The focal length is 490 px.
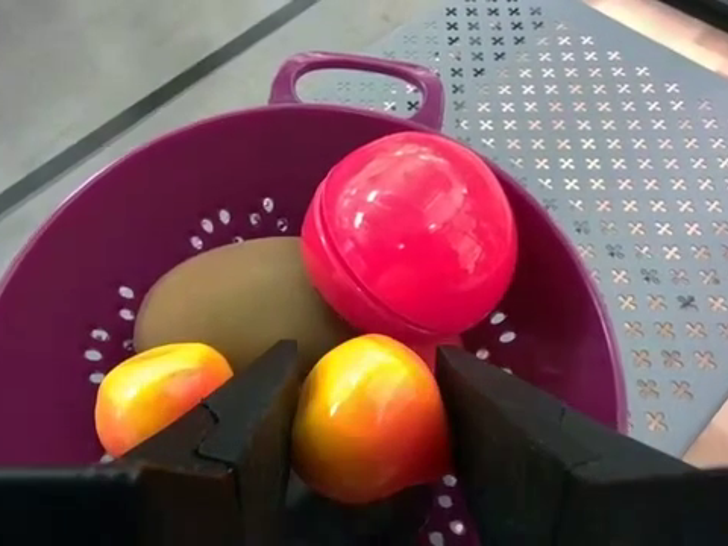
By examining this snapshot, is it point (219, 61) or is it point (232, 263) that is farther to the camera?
point (219, 61)

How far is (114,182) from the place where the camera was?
0.445ft

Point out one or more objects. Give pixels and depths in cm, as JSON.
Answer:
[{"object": "orange fruit", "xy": [161, 398], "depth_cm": 10.0}, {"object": "red ball", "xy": [410, 228], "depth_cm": 11.1}, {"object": "olive-green oval fruit", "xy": [231, 304], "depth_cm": 12.8}, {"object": "purple colander", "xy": [46, 349], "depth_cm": 12.6}]

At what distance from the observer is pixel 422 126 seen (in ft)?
0.453

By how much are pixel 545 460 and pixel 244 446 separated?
0.127ft

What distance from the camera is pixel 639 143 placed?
0.231 metres

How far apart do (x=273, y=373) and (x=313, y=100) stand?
0.589 feet

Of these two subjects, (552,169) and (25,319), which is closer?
(25,319)

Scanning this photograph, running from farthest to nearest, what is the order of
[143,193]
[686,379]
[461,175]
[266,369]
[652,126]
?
[652,126] → [686,379] → [143,193] → [461,175] → [266,369]

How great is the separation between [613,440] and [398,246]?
58 mm

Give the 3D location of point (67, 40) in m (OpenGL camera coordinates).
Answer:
(-1.105, 0.868, -1.731)

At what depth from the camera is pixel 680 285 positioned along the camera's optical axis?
7.78 inches

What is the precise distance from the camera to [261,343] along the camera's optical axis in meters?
0.124

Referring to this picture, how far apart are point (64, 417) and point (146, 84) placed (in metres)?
1.779

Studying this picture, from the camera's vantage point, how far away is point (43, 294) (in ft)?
0.416

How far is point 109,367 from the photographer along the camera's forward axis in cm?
14.2

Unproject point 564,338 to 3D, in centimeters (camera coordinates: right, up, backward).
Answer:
(5.0, -1.7, -12.9)

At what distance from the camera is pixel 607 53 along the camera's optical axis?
0.256 meters
